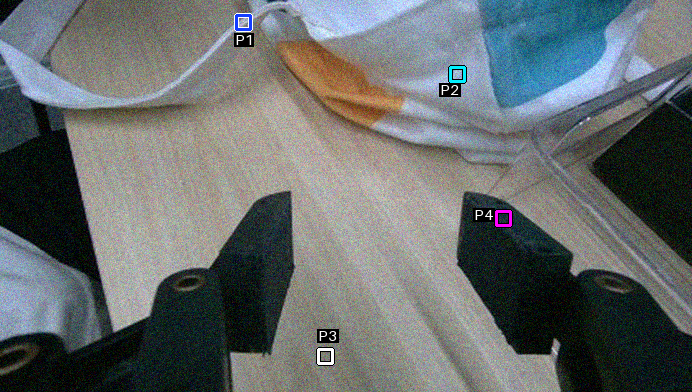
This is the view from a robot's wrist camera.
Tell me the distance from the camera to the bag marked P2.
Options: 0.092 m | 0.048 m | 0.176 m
0.176 m

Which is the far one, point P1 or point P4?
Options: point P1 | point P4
point P1

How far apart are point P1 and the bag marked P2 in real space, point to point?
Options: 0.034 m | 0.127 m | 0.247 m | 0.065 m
0.127 m

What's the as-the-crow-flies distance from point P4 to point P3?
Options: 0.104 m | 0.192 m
0.104 m

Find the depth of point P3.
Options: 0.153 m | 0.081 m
0.153 m

